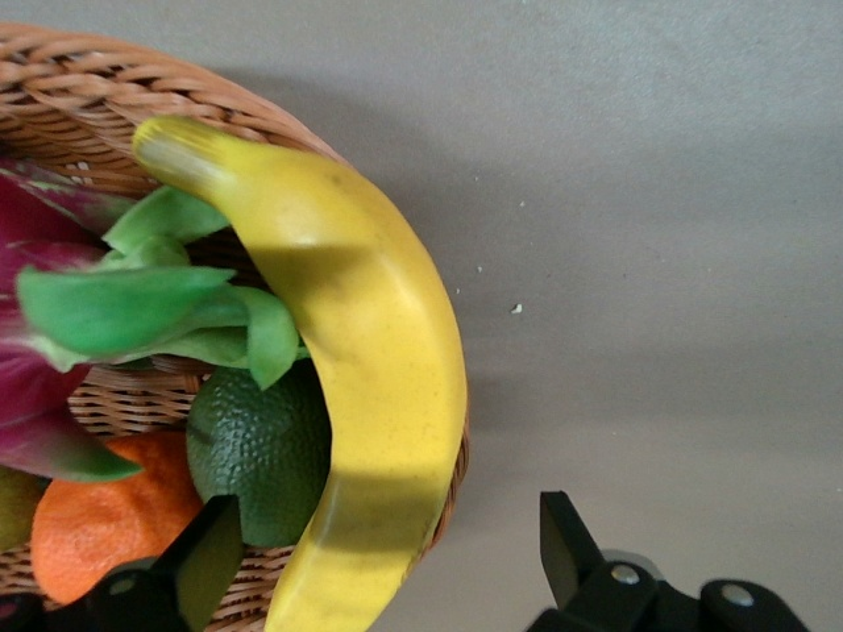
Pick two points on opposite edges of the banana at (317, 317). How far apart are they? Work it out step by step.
True size ≈ 12.8 cm
Opposite edges: (271, 148), (393, 594)
Size in pixels = √((393 - 271)² + (594 - 148)²) = 462 px
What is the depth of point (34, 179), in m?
0.150
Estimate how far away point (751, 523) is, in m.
0.263
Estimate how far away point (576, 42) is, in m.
0.191
